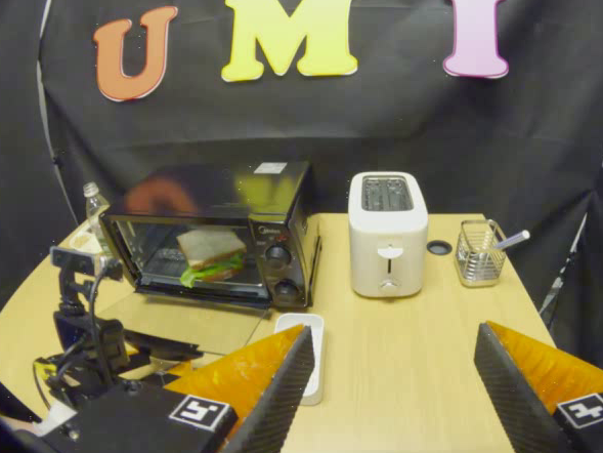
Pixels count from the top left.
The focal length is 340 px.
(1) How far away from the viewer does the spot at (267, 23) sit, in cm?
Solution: Approx. 70.3 cm.
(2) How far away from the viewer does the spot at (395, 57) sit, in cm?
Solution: Approx. 68.2 cm.
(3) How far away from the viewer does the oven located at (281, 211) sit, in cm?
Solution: Approx. 45.4 cm.
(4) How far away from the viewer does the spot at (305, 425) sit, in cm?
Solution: Approx. 34.4 cm.
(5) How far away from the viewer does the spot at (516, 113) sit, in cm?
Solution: Approx. 67.4 cm.
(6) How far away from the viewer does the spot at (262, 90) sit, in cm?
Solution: Approx. 79.6 cm.
